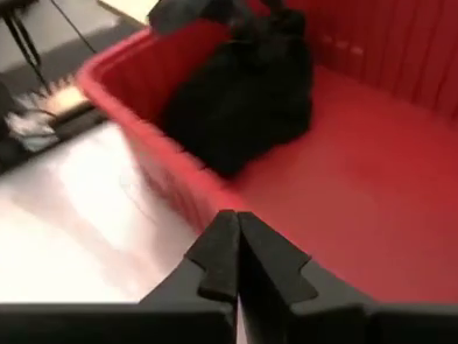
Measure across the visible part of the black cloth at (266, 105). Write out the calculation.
Actual size ~ 18.3 cm
Edges: (213, 53), (297, 136)
Size in pixels = sqrt((297 - 213)**2 + (136 - 53)**2) = 118 px
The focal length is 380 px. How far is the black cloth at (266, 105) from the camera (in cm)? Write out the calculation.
Distance from the camera = focal length * actual size / size in pixels = 380 * 18.3 / 118 = 58.9 cm
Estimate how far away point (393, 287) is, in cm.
42.2
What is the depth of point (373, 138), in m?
0.575
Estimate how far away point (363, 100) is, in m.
0.621
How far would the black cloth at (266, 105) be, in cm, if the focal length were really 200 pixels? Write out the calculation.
Distance from the camera = focal length * actual size / size in pixels = 200 * 18.3 / 118 = 31.0 cm
